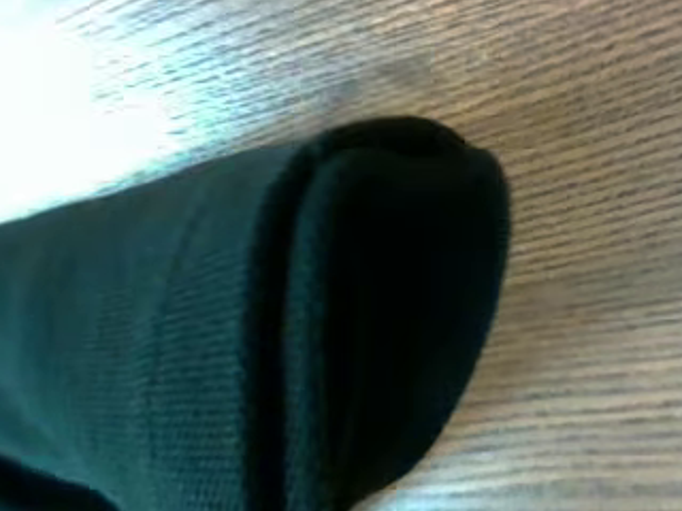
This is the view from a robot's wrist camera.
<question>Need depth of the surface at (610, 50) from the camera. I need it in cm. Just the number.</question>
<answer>13.5</answer>
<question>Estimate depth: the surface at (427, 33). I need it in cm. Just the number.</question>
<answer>14.5</answer>
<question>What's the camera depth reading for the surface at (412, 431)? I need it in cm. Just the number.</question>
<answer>16.5</answer>
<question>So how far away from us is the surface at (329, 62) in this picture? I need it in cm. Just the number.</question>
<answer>15.4</answer>
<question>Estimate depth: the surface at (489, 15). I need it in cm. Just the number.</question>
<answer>14.0</answer>
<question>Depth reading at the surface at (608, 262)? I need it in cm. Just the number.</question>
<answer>14.6</answer>
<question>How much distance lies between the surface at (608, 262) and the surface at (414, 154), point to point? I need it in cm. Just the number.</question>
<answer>4.6</answer>
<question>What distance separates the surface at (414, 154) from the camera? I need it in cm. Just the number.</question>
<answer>14.9</answer>
